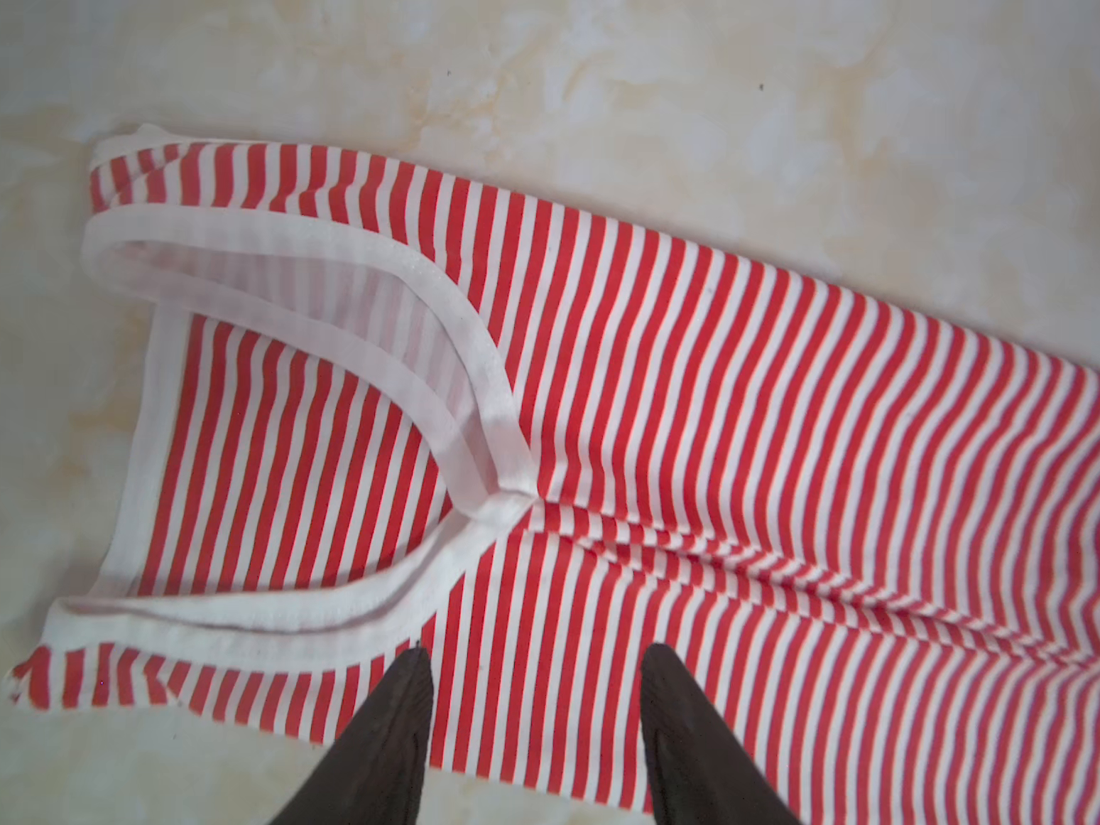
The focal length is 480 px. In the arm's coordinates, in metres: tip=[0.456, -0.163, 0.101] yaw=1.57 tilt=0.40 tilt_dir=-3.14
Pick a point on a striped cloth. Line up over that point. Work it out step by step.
Striped cloth: pixel (895, 513)
Spot straight below the gripper: (527, 544)
Offset right in the picture ≈ 0.138 m
Offset up in the picture ≈ 0.009 m
Picture right, in the arm's axes = (cos(yaw), sin(yaw)) = (cos(1.57), sin(1.57)) = (0.001, 1.000)
Picture up, in the arm's axes = (-sin(yaw), cos(yaw)) = (-1.000, 0.001)
Move = offset right × picture right + offset up × picture up = 0.138 × (0.001, 1.000) + 0.009 × (-1.000, 0.001) = (-0.009, 0.138) m
Target = tip + move = (0.456, -0.163) + (-0.009, 0.138) = (0.447, -0.025) m
Distance to move = √((-0.009)² + 0.138²) = 0.138 m
Lined up to begin with (within 0.02 m)? 0.138 ≥ 0.02, so no
